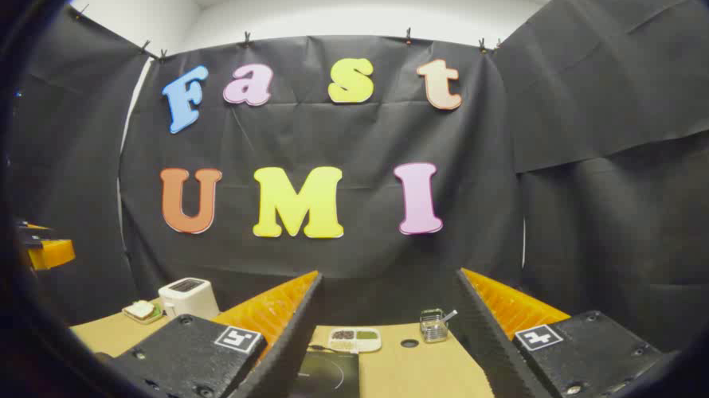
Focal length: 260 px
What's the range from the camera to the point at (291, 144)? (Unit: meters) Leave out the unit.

1.023

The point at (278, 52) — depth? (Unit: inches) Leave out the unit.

41.9

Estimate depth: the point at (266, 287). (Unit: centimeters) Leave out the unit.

94.0

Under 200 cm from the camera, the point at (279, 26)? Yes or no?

Yes.

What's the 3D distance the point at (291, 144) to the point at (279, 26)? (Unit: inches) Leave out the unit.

38.1

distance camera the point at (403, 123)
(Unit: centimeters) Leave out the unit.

101.3

